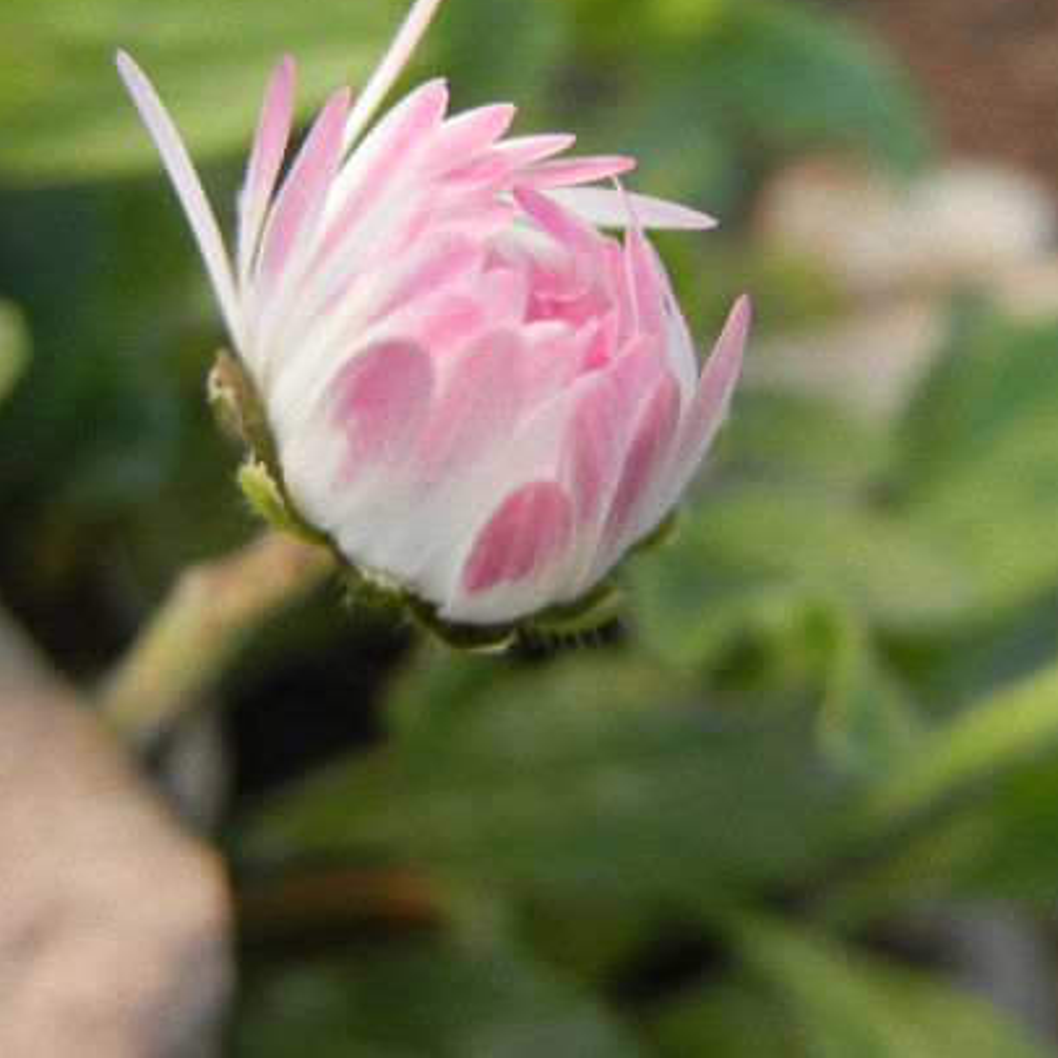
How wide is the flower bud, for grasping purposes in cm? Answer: 1.1
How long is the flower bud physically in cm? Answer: 1.5
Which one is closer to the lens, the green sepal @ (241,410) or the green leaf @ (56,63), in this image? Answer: green sepal
